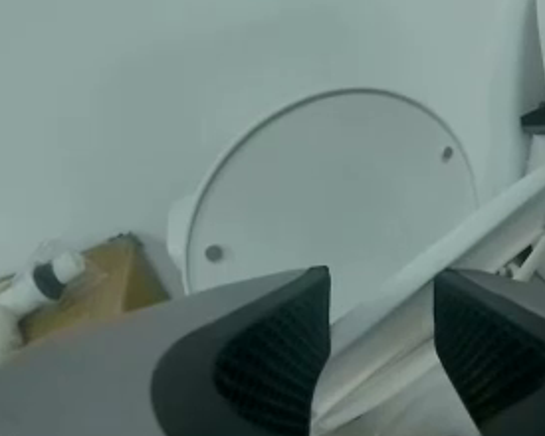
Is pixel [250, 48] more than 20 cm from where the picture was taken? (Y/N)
Y

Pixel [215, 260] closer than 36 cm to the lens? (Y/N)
Y

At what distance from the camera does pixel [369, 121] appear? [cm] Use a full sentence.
The depth at pixel [369, 121] is 26.9 cm.

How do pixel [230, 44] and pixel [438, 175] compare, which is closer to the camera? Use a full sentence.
Of pixel [230, 44] and pixel [438, 175], the one in front from the camera's view is pixel [438, 175].

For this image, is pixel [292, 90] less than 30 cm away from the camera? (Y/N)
N

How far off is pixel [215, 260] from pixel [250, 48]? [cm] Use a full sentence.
Pixel [250, 48] and pixel [215, 260] are 30.5 cm apart.

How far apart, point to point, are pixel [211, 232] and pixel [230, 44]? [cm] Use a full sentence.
From pixel [211, 232] to pixel [230, 44] it is 28.3 cm.

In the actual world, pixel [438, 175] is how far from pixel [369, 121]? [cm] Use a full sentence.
The distance from pixel [438, 175] to pixel [369, 121] is 11.9 cm.

